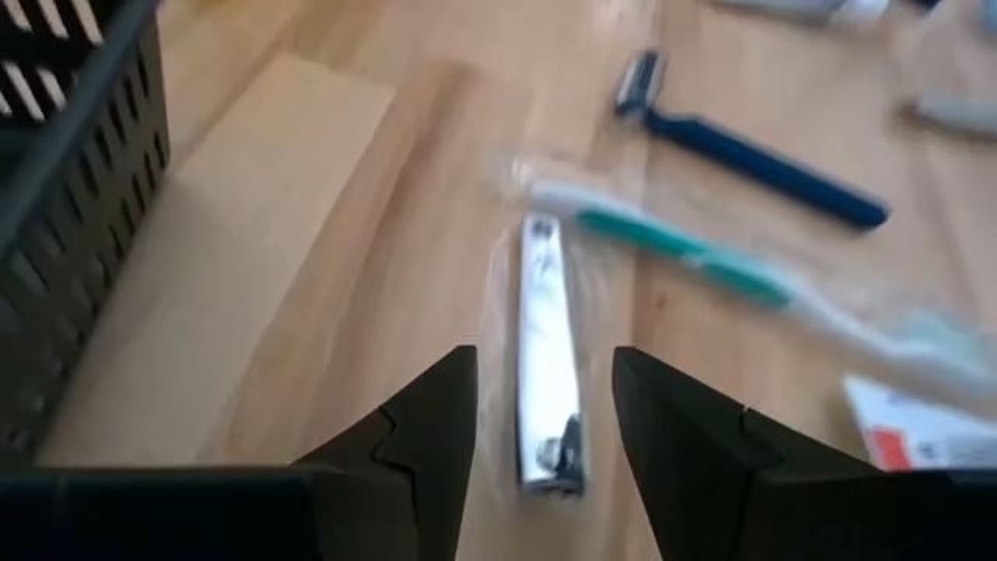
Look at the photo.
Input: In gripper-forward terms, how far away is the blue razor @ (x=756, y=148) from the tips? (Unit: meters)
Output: about 0.105 m
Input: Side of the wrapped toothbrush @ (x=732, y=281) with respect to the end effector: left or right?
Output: right
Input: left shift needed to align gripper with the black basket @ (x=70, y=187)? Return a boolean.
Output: true
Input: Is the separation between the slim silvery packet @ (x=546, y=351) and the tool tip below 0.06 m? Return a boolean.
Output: true
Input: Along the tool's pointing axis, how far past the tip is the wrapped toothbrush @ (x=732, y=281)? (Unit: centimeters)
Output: about 5.9 cm
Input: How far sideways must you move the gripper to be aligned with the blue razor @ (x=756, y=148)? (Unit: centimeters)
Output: 8.8 cm to the right
